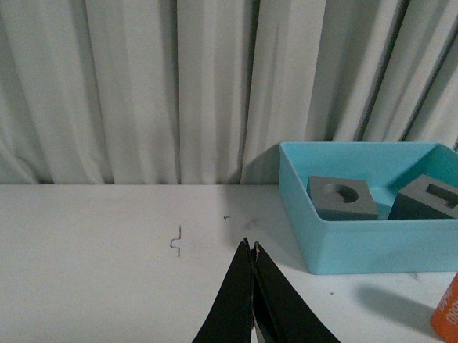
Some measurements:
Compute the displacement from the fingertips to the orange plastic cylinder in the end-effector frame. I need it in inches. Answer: The fingertips need to go 10.0 inches to the right, 9.3 inches down and 5.8 inches forward.
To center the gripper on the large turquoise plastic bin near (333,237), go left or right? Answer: The large turquoise plastic bin? right.
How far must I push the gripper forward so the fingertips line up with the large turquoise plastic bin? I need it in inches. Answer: I'd say 8.8 inches.
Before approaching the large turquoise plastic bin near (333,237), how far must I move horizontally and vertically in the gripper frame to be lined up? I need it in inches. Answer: The sideways and vertical offset from the gripper's axis to the large turquoise plastic bin near (333,237) is 5.5 inches to the right and 7.4 inches down.
